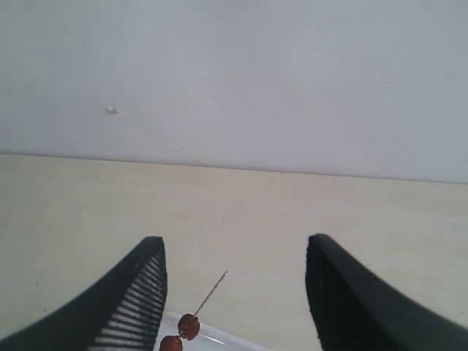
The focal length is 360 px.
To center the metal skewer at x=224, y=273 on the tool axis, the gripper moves 0.009m to the left and 0.233m down.
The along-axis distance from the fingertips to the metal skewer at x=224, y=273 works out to 0.295m.
